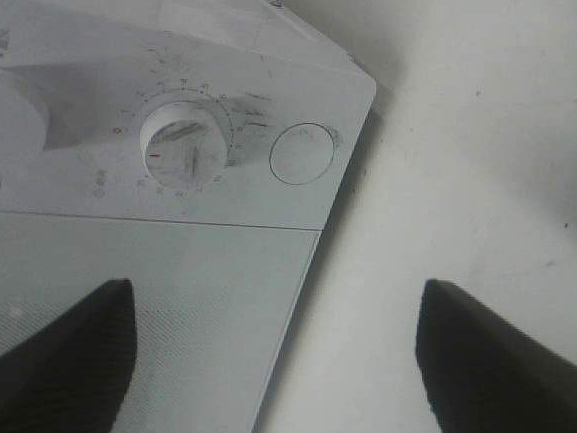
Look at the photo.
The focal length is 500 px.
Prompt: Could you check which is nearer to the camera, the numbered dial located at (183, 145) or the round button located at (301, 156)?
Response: The numbered dial.

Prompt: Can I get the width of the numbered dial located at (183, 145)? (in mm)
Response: 35 mm.

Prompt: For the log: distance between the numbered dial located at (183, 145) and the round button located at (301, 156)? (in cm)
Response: 6.7 cm.

